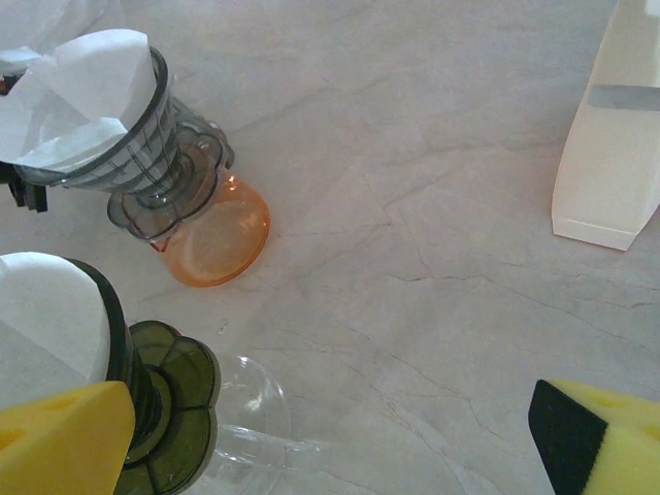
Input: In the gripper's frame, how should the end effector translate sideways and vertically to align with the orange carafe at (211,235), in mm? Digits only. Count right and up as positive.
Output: (-108, -83)
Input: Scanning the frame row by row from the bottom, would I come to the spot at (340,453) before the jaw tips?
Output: yes
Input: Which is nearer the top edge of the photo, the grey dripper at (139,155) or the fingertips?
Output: the grey dripper at (139,155)
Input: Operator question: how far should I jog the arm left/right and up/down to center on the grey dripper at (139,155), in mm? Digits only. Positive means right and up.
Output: (-109, 19)
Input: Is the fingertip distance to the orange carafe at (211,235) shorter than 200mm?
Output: no
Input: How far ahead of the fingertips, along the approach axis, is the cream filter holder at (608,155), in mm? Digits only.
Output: 212
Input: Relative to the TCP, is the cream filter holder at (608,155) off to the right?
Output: yes
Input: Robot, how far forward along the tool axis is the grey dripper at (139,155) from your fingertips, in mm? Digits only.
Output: 163
